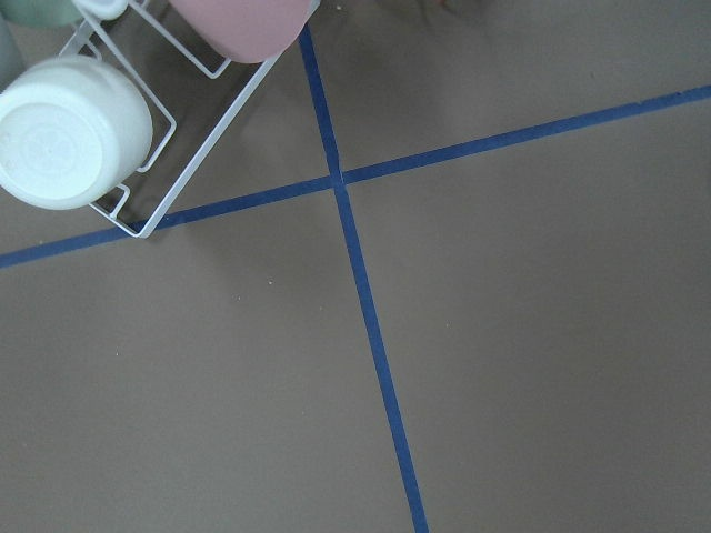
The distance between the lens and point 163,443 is 38.7 centimetres.
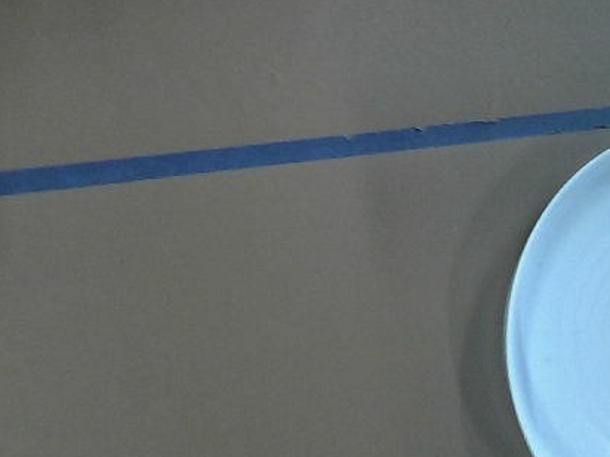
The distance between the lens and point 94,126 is 27.6 centimetres.
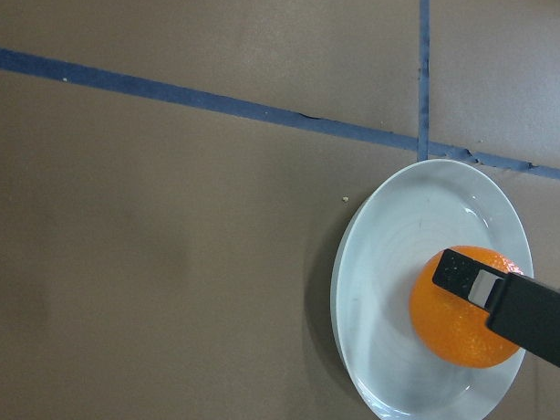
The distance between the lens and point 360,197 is 28.6 centimetres.
